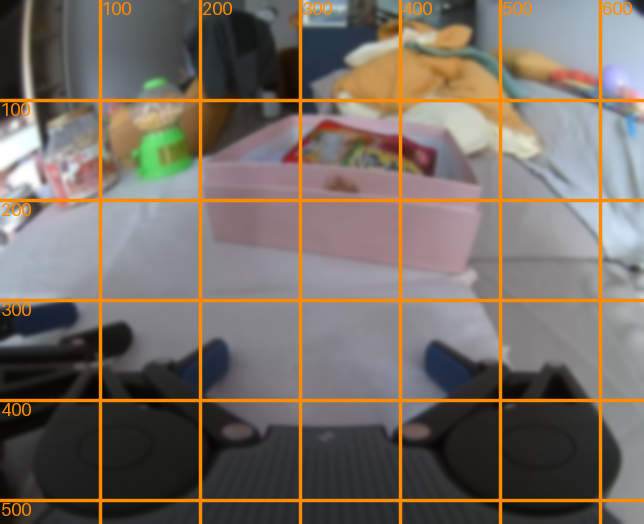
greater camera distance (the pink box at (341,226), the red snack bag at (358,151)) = the red snack bag
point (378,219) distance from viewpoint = 0.189 m
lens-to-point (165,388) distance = 0.067 m
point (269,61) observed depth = 1.237 m
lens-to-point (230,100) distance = 1.335 m
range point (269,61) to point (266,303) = 1.540 m
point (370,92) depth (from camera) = 0.837 m
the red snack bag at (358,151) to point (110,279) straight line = 0.232 m
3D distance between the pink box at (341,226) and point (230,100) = 1.520 m
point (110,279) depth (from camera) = 0.195 m
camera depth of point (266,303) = 0.179 m
